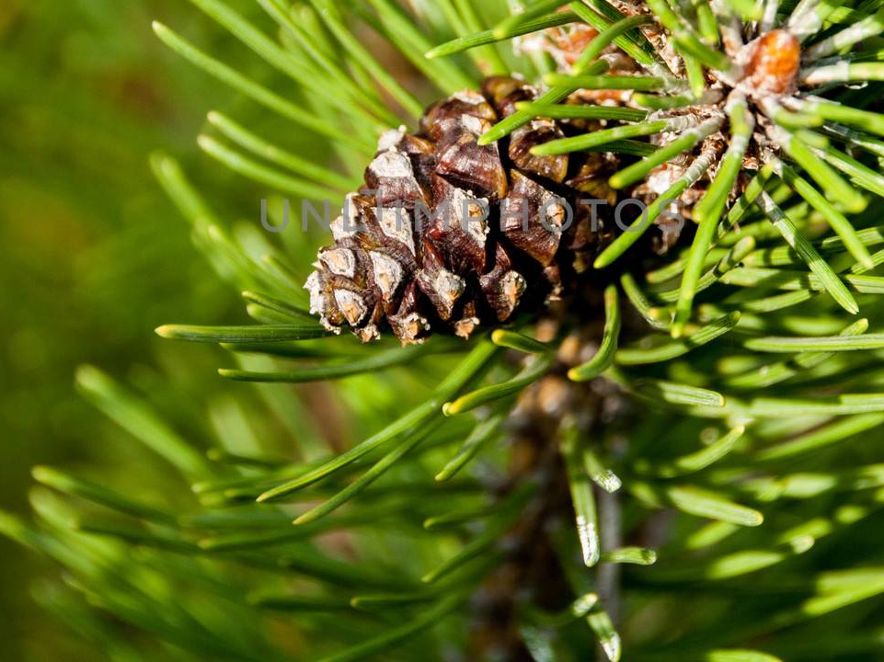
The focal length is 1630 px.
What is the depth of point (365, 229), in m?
0.180
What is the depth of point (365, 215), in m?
0.180
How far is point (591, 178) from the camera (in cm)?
18.5
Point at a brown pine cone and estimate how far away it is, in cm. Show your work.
Pixel: (462, 222)
Edge pixels: (312, 308), (609, 154)
Apparent span = √((609 − 312)² + (308 − 154)²) = 335 px
Physical span ≈ 3.7 cm
Distance = focal length × physical span ÷ apparent span = 1630 × 3.7 ÷ 335 = 18.0 cm
